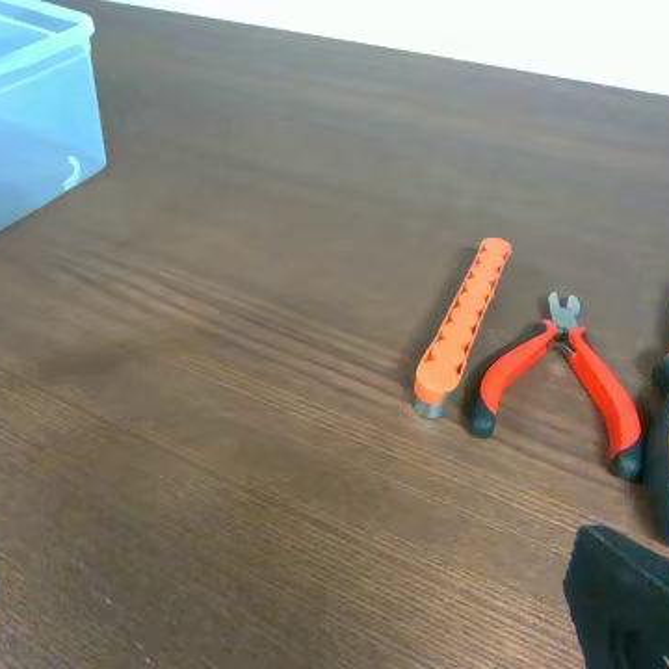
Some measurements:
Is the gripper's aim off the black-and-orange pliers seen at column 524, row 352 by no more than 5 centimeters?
no
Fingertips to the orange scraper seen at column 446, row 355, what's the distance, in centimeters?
roughly 19.7 centimeters
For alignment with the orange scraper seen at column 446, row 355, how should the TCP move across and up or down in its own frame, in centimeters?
right by 7.8 centimeters, then down by 5.2 centimeters
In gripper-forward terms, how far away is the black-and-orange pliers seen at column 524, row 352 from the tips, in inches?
roughly 7.4 inches
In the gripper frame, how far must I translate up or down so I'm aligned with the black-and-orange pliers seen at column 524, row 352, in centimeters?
down by 5.7 centimeters
